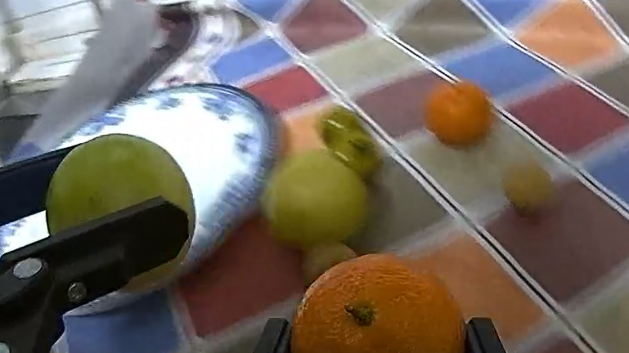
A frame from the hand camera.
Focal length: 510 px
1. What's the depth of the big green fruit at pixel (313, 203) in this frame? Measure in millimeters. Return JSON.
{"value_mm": 235}
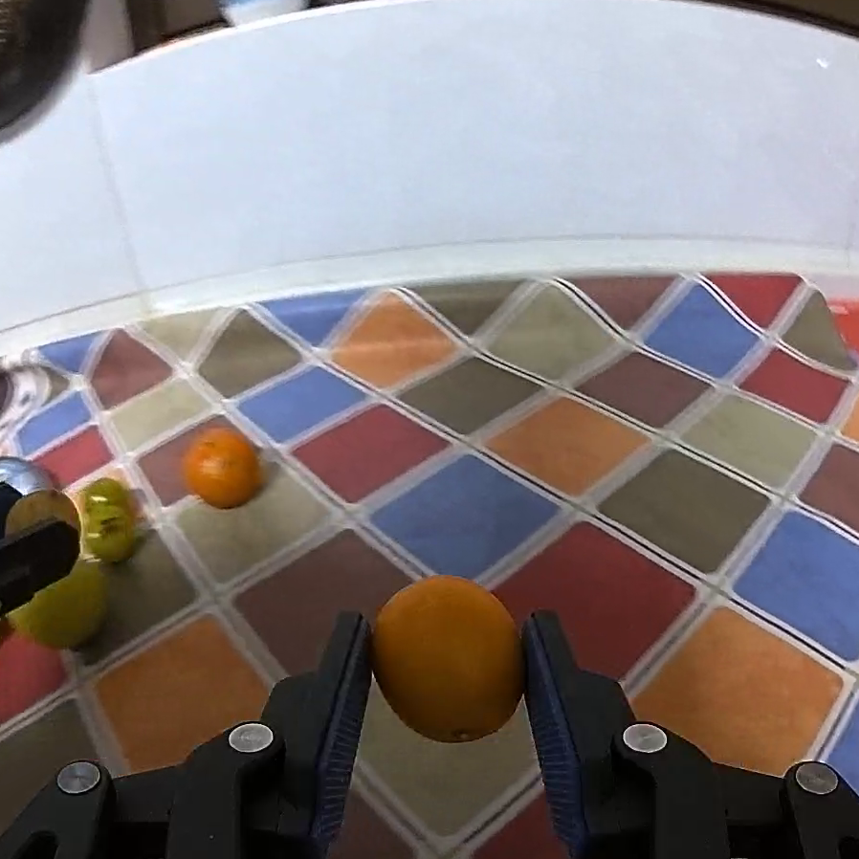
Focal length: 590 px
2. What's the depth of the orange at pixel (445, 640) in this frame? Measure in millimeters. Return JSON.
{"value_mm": 106}
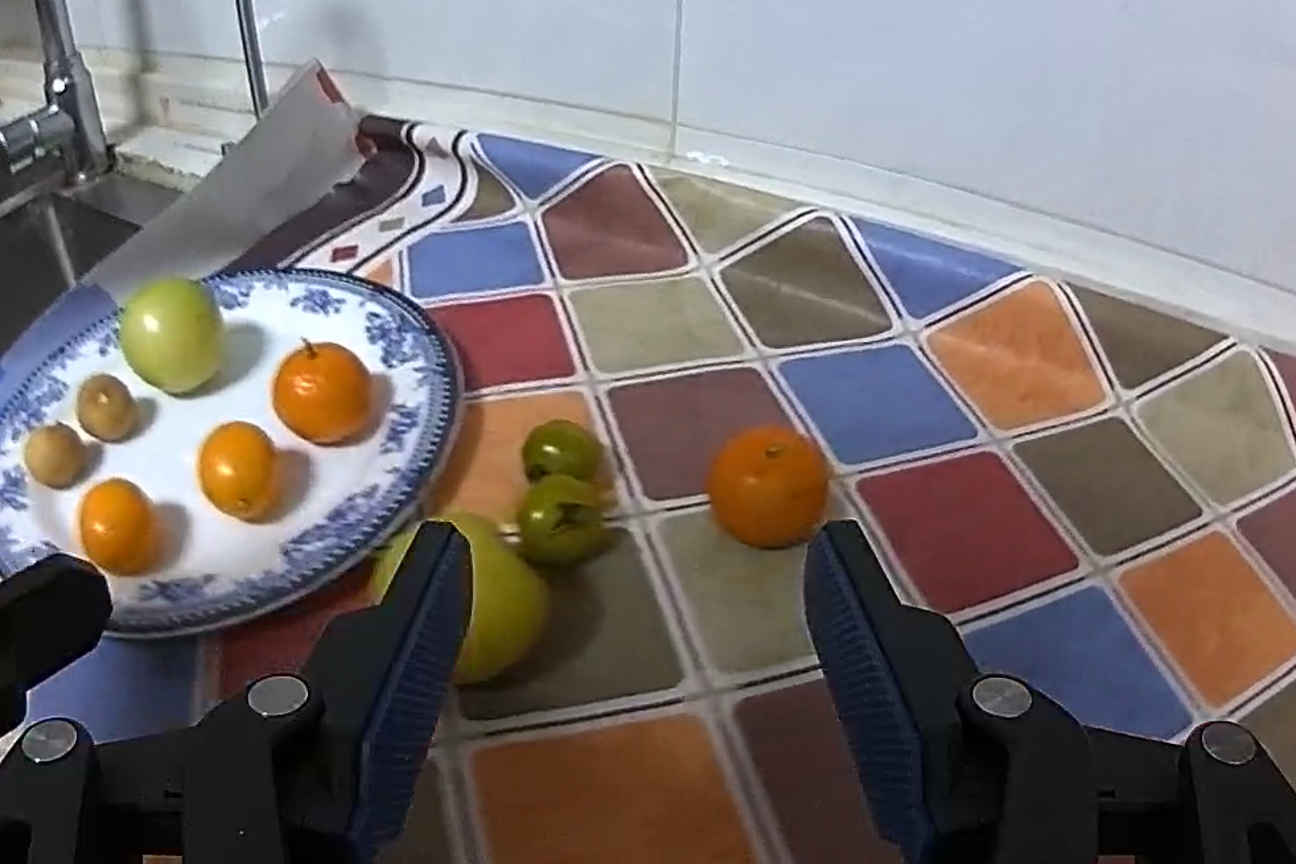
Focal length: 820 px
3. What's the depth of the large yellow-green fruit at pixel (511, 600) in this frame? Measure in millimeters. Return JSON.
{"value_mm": 211}
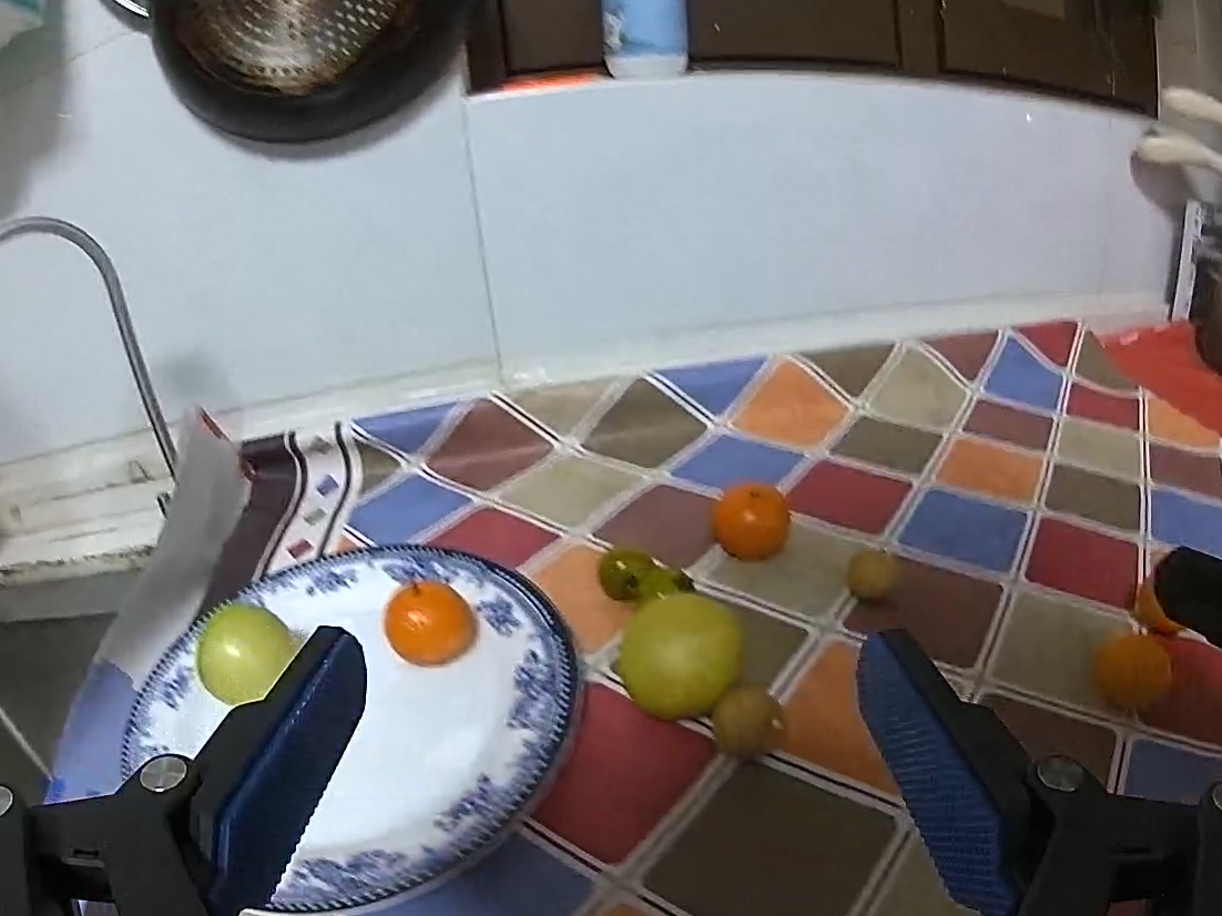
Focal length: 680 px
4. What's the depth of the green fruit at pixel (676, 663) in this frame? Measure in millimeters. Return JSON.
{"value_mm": 246}
